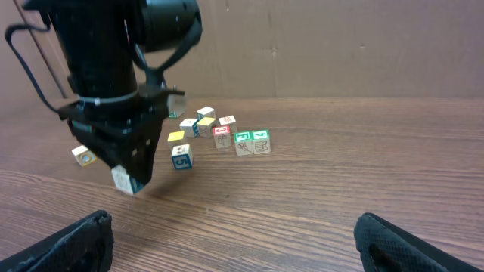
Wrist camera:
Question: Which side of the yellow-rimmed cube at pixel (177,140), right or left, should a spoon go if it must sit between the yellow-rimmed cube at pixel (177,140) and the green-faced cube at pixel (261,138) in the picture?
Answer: right

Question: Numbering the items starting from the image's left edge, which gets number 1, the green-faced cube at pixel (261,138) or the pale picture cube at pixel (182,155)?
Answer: the pale picture cube

